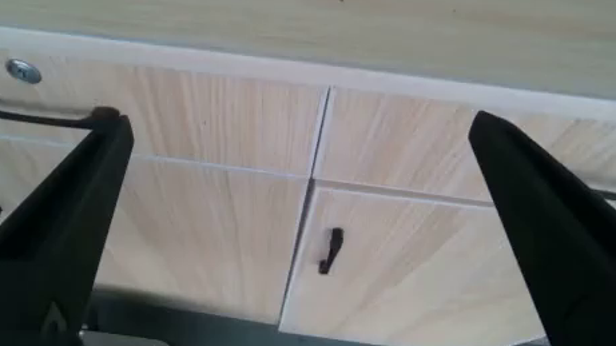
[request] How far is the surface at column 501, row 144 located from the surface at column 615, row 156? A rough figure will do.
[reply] ~30 centimeters
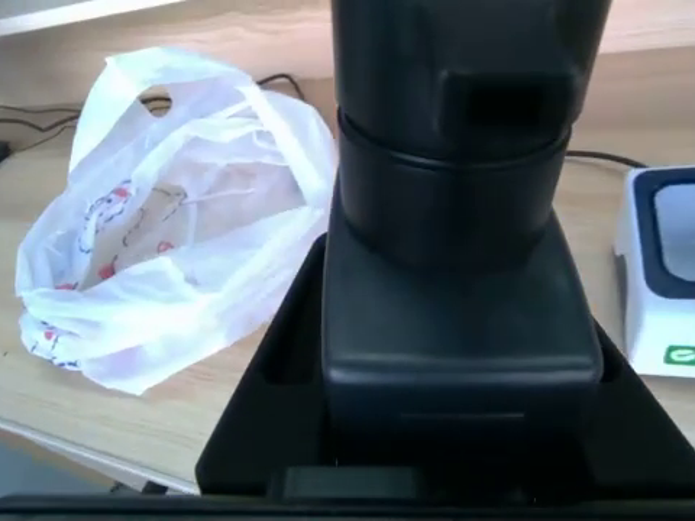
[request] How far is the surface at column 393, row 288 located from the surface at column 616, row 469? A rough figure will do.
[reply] ~4 centimeters
